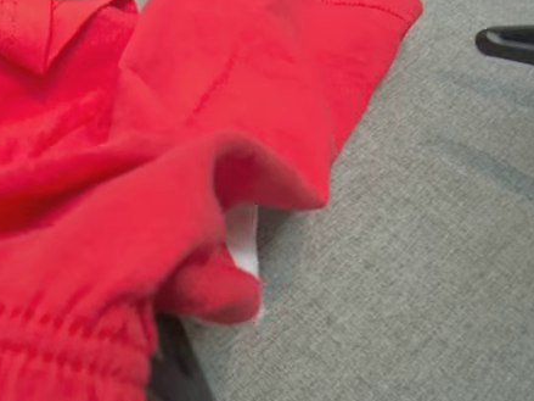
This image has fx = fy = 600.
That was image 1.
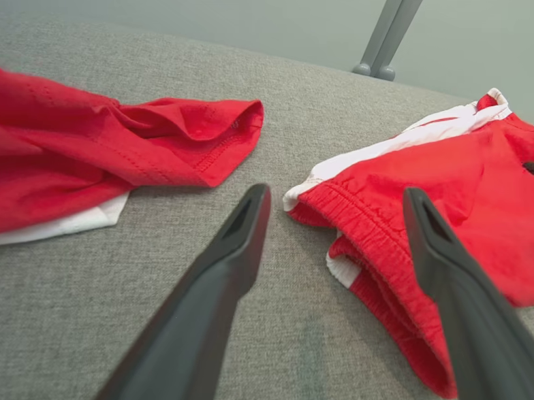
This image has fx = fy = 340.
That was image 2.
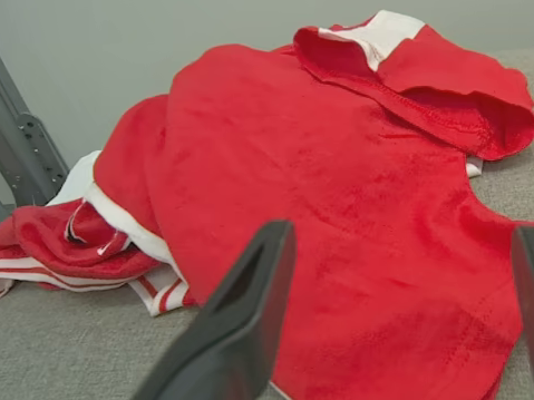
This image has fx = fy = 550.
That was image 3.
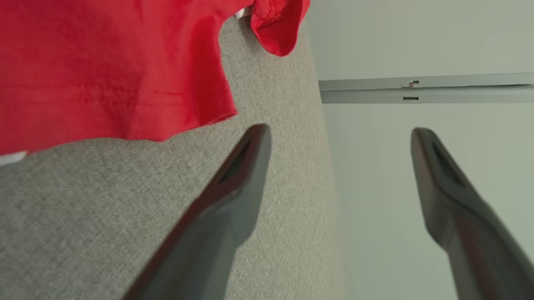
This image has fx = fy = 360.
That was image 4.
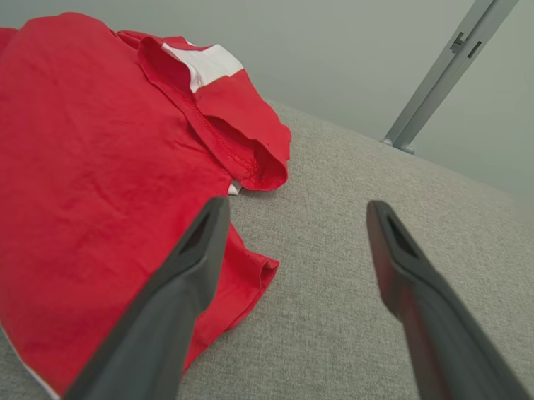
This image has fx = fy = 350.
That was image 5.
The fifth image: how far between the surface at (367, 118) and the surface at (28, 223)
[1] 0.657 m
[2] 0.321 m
[1] 0.657 m
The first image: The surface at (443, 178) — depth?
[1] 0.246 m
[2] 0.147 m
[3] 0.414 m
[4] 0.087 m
[1] 0.246 m
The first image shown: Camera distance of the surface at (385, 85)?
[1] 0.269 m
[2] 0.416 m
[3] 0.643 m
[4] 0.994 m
[1] 0.269 m
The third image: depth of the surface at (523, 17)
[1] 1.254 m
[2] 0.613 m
[2] 0.613 m
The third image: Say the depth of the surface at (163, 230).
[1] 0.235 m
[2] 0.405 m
[1] 0.235 m
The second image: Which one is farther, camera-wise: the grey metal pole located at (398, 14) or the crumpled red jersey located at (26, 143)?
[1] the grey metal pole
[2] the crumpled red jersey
[1] the grey metal pole
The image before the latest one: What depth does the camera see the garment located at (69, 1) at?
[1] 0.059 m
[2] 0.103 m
[2] 0.103 m
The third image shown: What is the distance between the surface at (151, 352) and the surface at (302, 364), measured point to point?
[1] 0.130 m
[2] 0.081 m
[2] 0.081 m
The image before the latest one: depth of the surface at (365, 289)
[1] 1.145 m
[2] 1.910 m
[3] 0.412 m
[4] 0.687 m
[1] 1.145 m
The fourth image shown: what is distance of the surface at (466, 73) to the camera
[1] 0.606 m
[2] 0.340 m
[1] 0.606 m
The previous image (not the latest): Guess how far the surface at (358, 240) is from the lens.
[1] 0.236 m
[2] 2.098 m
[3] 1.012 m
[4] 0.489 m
[3] 1.012 m
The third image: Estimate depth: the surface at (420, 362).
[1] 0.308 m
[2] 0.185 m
[2] 0.185 m
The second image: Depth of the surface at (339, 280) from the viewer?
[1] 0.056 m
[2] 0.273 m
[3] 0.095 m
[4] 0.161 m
[4] 0.161 m
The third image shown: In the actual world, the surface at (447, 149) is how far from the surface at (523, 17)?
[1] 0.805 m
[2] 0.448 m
[2] 0.448 m
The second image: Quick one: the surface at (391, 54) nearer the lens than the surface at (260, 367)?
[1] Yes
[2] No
[2] No
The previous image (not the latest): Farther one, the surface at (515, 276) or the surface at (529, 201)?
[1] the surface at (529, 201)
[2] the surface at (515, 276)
[1] the surface at (529, 201)
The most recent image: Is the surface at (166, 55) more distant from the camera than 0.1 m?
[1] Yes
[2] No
[1] Yes
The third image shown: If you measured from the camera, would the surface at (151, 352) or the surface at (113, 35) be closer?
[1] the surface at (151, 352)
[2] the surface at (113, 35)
[1] the surface at (151, 352)
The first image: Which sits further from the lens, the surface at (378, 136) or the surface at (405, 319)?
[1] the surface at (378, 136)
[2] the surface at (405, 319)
[1] the surface at (378, 136)
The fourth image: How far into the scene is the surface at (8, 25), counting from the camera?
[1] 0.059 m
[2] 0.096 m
[2] 0.096 m
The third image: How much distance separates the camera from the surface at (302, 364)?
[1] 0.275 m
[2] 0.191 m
[2] 0.191 m
